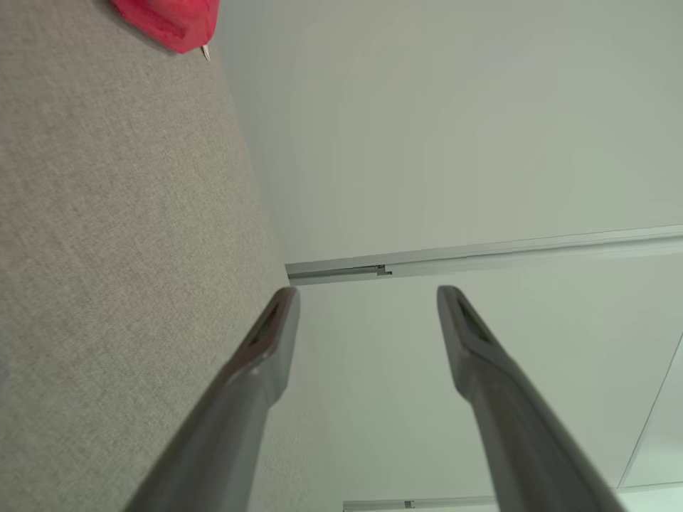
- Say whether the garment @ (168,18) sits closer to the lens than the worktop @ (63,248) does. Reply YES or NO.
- NO
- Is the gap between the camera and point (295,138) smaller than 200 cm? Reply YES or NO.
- YES
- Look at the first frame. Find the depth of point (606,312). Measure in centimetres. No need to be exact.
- 80 cm
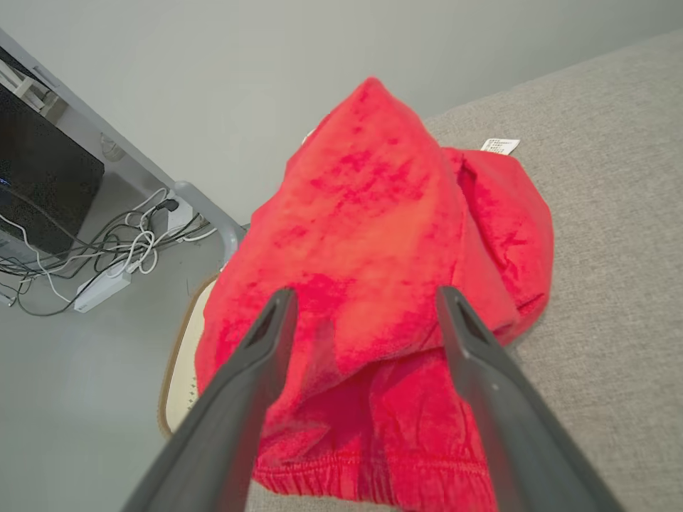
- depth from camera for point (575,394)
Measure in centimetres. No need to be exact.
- 16 cm
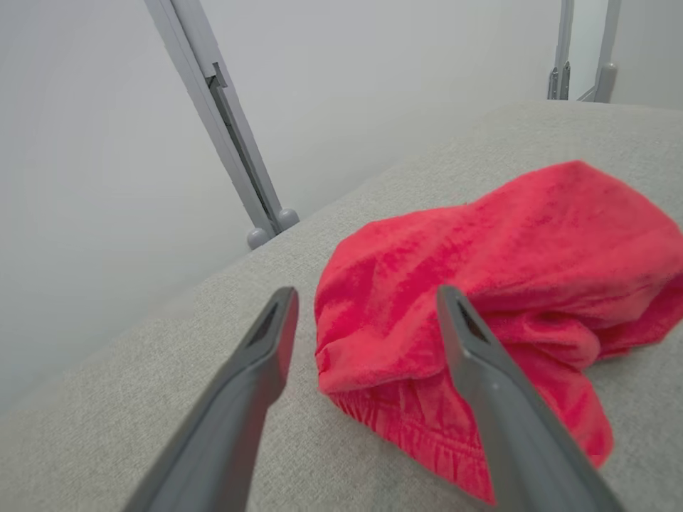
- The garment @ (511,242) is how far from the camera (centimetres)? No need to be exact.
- 11 cm
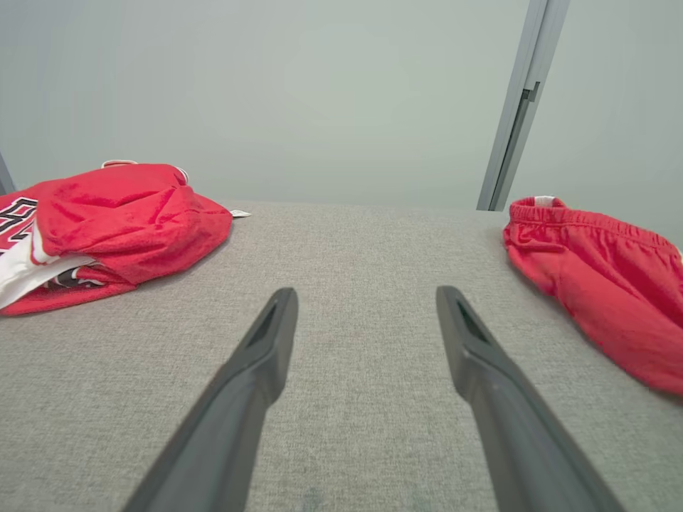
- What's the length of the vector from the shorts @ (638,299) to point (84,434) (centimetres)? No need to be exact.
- 34 cm
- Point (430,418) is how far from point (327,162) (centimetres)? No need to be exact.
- 59 cm
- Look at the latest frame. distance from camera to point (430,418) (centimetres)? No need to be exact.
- 18 cm
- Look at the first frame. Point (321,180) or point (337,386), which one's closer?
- point (321,180)
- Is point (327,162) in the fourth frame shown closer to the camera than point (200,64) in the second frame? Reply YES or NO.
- NO
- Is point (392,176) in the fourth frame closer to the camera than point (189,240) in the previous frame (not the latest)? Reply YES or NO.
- NO
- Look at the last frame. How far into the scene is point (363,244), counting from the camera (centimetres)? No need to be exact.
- 34 cm
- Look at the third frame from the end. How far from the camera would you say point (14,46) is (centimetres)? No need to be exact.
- 49 cm
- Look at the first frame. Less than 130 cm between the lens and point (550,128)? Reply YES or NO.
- YES
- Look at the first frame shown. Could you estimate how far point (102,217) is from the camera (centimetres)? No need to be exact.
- 18 cm
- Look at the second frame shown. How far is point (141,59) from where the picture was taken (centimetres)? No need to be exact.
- 51 cm
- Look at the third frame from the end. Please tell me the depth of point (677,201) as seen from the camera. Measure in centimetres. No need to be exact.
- 19 cm
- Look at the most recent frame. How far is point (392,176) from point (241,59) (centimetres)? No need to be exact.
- 33 cm
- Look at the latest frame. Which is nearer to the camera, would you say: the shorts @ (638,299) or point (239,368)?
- point (239,368)
